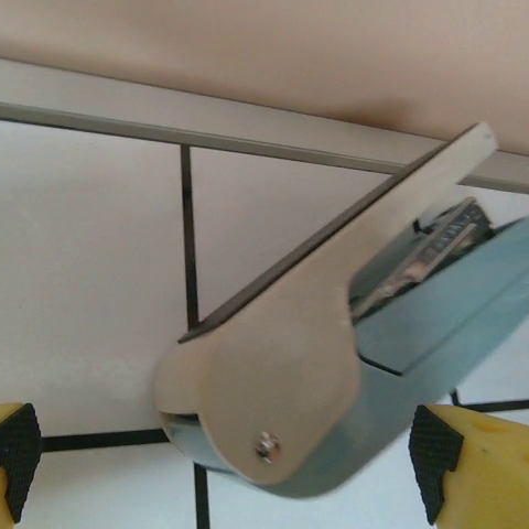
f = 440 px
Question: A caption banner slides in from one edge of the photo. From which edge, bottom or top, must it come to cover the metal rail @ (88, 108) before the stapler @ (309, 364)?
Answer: top

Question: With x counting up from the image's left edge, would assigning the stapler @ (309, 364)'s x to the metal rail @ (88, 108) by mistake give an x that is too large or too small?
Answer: too large

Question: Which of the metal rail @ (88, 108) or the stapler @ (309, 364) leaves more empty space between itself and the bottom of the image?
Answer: the metal rail

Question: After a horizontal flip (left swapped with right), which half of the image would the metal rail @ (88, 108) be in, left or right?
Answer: right

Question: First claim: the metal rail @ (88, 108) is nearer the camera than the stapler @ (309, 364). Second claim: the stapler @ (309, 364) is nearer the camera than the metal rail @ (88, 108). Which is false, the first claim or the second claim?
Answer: the first claim

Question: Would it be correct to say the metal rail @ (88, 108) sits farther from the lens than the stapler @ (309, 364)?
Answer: yes

